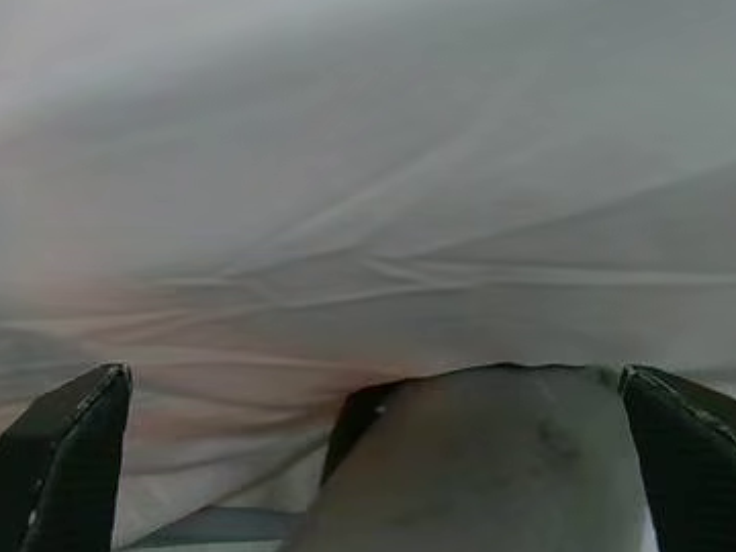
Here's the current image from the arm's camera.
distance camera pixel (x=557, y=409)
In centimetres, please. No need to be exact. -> 19 centimetres
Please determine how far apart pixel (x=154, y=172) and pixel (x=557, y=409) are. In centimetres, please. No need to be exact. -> 11 centimetres
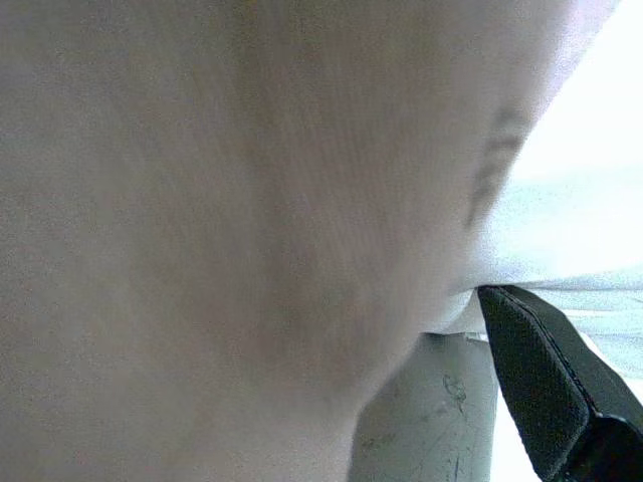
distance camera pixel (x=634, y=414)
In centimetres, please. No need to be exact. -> 7 centimetres
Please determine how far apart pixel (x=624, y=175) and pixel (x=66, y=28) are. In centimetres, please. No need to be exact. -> 11 centimetres
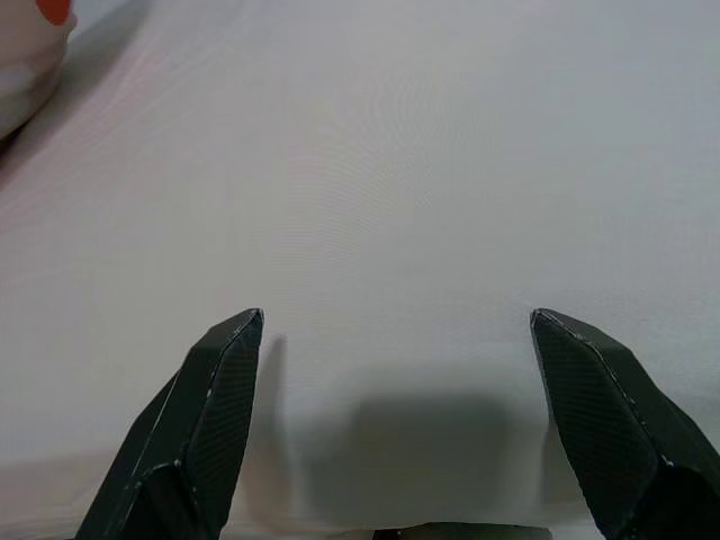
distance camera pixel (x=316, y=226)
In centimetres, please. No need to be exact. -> 15 centimetres
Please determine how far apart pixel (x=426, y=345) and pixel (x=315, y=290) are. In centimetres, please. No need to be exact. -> 4 centimetres
